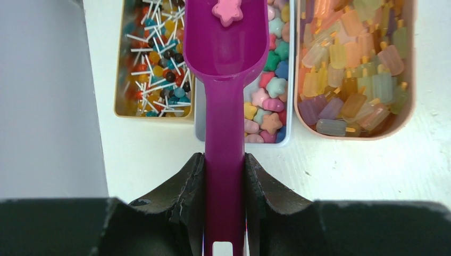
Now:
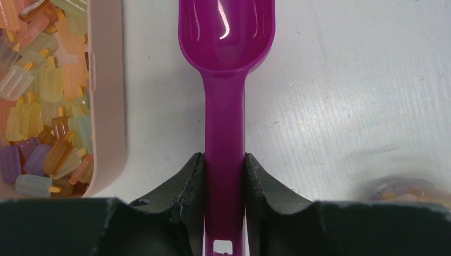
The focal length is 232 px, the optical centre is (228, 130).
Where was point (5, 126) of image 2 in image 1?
[303, 85]
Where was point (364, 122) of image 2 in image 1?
out of view
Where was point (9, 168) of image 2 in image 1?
[309, 114]
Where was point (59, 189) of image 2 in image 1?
[354, 129]
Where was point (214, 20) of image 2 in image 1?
out of view
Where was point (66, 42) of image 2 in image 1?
[350, 26]
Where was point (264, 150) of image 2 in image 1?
out of view
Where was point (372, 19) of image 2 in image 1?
out of view
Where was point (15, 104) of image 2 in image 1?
[310, 71]
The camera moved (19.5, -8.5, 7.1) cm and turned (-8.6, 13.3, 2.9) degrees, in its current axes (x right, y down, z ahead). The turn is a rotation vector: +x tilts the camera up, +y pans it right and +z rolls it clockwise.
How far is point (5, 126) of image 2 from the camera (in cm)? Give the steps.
Match in image 1: (303, 85)
Lens distortion: small
With the camera's turn undone = (303, 85) rotated by (8.6, -13.3, -2.9) degrees = (245, 48)
Parallax in x = 245 - 5 = 240 px
Pixels from centre = 245 - 228 = 17 px
Depth = (focal length * move right - pixels from centre * move ahead) / parallax = (232 * 19.5 - 17 * 7.1) / 240 = (4524 - 120.7) / 240 = 4403.3 / 240 = 18.3 cm
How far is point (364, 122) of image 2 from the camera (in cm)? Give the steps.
Match in image 1: out of view, so can't triangulate
Depth by eye ~ 17.2 cm
